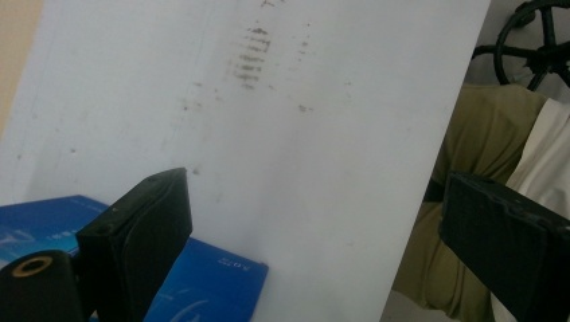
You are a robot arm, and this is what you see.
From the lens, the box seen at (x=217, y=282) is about 26 cm away.
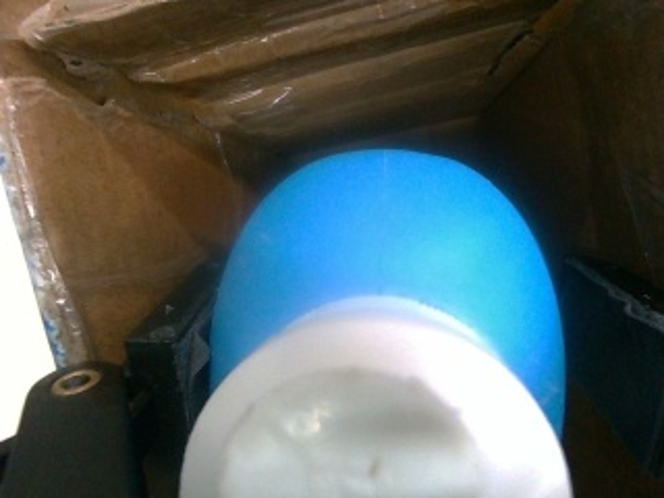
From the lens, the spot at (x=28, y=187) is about 6 cm away.
